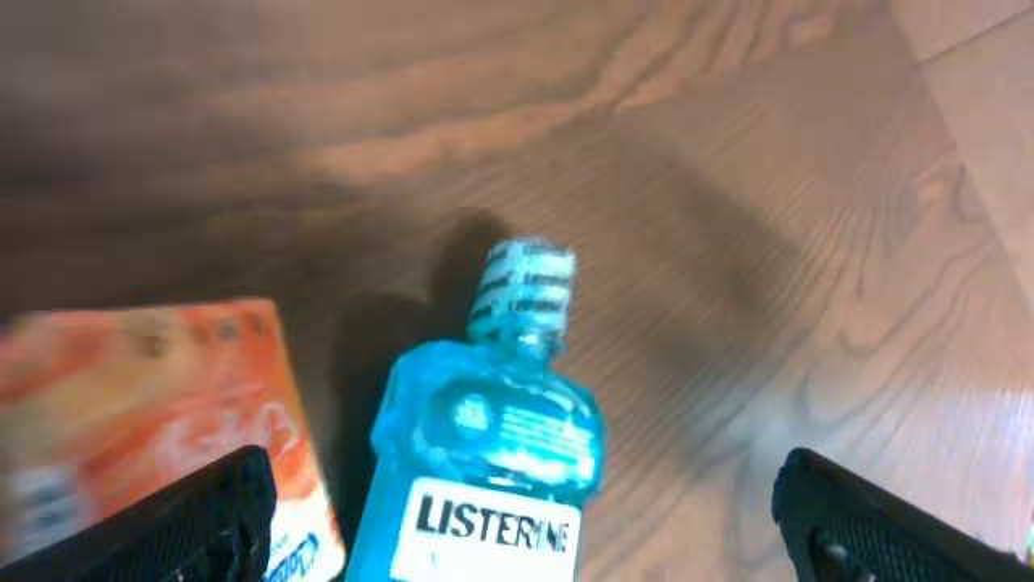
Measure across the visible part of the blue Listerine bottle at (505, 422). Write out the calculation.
Actual size: about 6.7 cm
Edges: (383, 399), (605, 441)
Apparent size = sqrt((605 - 383)^2 + (441 - 399)^2) = 226 px
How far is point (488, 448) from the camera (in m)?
0.140
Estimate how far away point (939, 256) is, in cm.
47.8
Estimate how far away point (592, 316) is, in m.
0.223
